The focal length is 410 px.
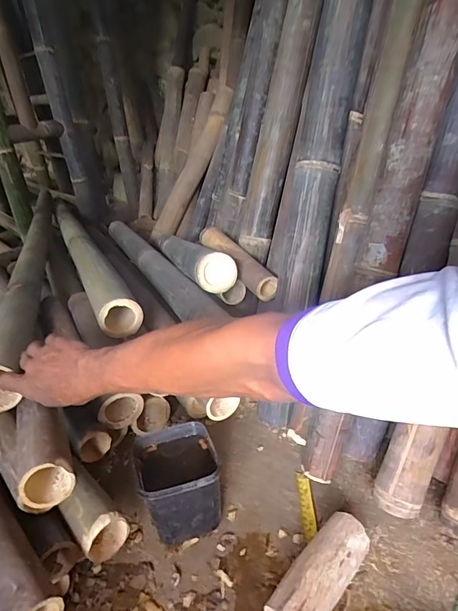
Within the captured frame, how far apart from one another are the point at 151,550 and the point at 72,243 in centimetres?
76.9

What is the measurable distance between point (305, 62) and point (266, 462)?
2.350ft

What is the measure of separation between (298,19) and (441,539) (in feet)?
2.904

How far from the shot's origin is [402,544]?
1.793 feet

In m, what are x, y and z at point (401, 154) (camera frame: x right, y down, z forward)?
(0.223, -0.195, 0.525)

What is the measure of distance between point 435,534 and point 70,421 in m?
0.546

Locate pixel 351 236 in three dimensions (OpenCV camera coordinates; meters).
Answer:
(0.184, -0.104, 0.610)

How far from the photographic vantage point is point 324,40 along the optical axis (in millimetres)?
614

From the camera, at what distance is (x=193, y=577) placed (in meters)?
0.535

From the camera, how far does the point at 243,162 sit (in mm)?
909

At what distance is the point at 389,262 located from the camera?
1.803ft

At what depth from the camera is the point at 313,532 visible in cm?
57.5

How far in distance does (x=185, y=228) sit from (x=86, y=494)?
45.58 inches

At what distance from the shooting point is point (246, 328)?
1.073ft

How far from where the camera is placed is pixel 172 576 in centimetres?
53.9

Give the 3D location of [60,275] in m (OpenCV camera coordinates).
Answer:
(-0.447, -0.079, 1.079)

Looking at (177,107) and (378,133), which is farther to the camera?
(177,107)

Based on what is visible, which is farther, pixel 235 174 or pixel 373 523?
pixel 235 174

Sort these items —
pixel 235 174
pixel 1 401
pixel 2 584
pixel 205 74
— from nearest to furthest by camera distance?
pixel 2 584, pixel 1 401, pixel 235 174, pixel 205 74

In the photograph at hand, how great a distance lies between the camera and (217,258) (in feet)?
2.338

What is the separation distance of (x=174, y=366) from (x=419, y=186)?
1.318 feet

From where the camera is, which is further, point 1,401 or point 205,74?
point 205,74

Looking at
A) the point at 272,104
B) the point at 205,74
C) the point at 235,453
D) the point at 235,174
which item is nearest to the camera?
the point at 235,453
